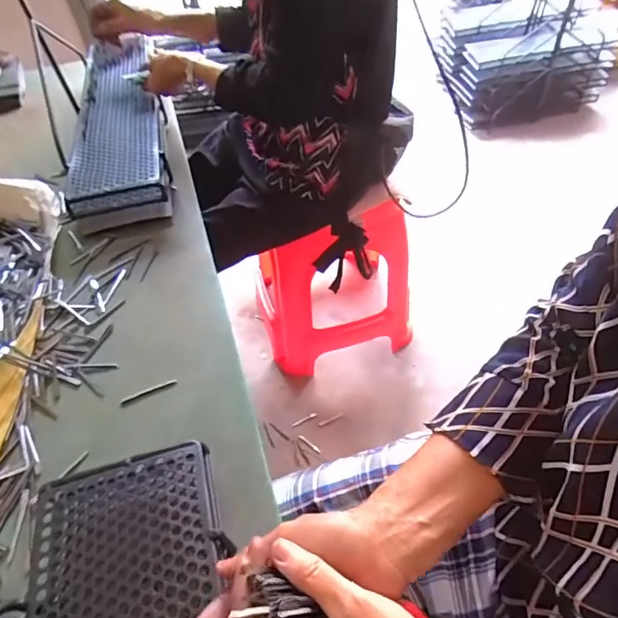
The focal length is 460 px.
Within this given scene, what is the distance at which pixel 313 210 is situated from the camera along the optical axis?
34.42 inches

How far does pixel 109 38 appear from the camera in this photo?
3.065 ft

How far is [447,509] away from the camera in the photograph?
30.3 centimetres

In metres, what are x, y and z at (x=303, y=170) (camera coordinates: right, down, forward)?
(-0.010, -0.246, 0.814)

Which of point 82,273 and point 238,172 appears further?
point 238,172

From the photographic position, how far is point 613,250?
0.263 m

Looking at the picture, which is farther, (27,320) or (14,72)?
(14,72)

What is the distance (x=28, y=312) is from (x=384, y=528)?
52.8cm

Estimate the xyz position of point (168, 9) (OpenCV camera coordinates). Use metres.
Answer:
(-0.698, -1.481, 2.272)

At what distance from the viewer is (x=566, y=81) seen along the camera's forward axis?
203.0 cm

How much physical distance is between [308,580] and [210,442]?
0.883 feet

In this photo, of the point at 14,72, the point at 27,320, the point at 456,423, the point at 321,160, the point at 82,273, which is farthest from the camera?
the point at 14,72

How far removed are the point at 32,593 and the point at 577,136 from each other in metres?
2.369

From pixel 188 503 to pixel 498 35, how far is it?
2.443 m

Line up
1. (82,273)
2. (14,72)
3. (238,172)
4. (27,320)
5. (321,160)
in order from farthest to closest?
(14,72) → (238,172) → (321,160) → (82,273) → (27,320)

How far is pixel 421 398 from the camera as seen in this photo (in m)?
1.138

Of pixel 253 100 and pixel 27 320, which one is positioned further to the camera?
pixel 253 100

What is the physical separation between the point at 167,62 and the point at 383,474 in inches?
31.01

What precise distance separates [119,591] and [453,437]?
0.274 metres

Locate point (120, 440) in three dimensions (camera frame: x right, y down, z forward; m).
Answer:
(-0.212, 0.147, 0.514)

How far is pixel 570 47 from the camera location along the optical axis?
6.546ft

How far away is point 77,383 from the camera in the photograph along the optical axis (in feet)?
1.830

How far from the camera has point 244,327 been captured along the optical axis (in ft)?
4.579
